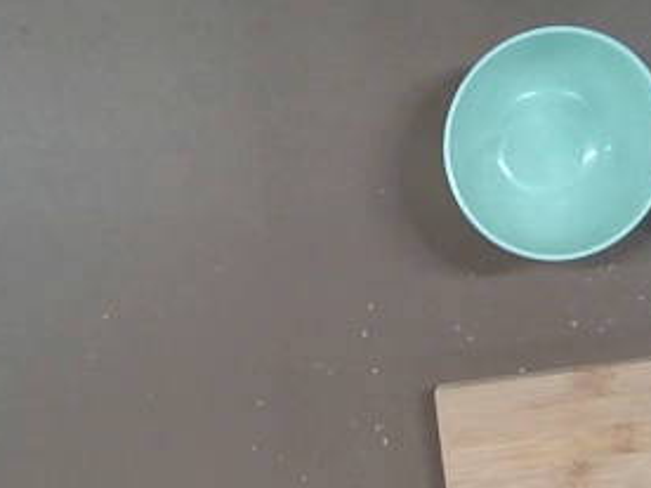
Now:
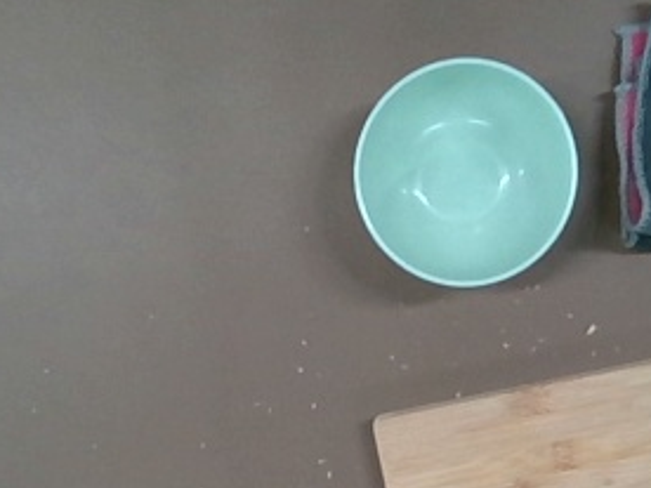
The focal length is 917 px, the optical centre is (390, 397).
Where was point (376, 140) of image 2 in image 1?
[467, 104]
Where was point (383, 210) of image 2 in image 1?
[466, 177]
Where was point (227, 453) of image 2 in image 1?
[283, 413]
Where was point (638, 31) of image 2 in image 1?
out of view
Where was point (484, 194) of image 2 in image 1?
[568, 168]
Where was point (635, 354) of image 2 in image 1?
out of view
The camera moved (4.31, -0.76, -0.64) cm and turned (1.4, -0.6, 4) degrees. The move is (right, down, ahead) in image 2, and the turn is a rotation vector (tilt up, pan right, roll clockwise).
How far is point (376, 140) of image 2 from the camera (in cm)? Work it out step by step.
Match in image 1: (467, 104)
Lens distortion: small
Without the rotation = (467, 104) rotated by (-1.4, 0.6, -4) degrees = (456, 123)
Disparity in x = 456 - 376 = 80 px
Pixels from centre = 456 - 390 = 66 px
Depth = (focal length × move right - pixels from centre × move ahead) / disparity = (917 × 4.31 - 66 × (-0.64)) / 80 = (3952.27 - (-42.24)) / 80 = 3994.51 / 80 = 49.9 cm
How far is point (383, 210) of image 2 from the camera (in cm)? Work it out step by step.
Match in image 1: (466, 177)
Lens distortion: small
Without the rotation = (466, 177) rotated by (-1.4, 0.6, -4) degrees = (461, 195)
Disparity in x = 461 - 383 = 78 px
Pixels from centre = 461 - 390 = 71 px
Depth = (focal length × move right - pixels from centre × move ahead) / disparity = (917 × 4.31 - 71 × (-0.64)) / 78 = (3952.27 - (-45.44)) / 78 = 3997.71 / 78 = 51.3 cm
